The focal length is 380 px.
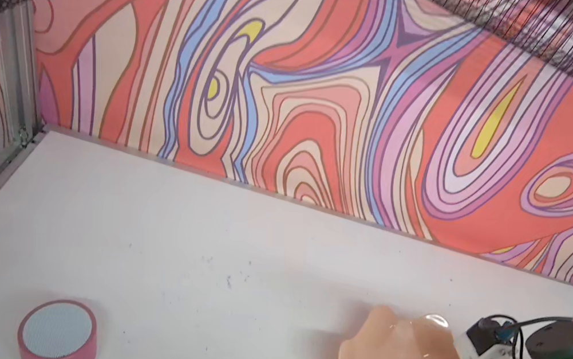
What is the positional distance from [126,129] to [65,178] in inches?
5.61

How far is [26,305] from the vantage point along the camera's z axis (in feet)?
1.355

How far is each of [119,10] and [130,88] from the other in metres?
0.105

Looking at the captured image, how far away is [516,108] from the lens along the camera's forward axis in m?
0.671

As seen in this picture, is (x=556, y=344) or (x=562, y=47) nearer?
(x=556, y=344)

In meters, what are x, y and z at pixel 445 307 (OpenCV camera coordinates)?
(0.281, 0.211, 0.639)

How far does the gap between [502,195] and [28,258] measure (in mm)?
803

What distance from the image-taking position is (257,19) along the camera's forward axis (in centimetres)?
60.6

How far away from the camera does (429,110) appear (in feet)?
2.216

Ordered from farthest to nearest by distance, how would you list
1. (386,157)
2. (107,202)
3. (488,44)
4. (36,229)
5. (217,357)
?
(386,157)
(488,44)
(107,202)
(36,229)
(217,357)

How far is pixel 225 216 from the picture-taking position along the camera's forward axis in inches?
24.71

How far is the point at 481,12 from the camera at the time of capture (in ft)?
1.820

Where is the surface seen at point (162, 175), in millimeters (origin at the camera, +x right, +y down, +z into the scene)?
(-203, -1, 652)

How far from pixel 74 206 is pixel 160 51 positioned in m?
0.250

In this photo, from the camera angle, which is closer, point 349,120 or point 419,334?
point 419,334

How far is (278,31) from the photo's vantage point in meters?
0.615

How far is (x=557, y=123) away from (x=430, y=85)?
25.1 centimetres

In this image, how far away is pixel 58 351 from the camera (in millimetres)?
332

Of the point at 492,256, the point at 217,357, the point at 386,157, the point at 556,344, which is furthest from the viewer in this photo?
the point at 492,256

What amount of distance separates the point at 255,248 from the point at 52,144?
1.127ft

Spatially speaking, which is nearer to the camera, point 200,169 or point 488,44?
point 488,44

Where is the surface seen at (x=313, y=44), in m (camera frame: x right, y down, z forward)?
(0.044, -0.189, 0.625)

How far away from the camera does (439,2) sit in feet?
1.797
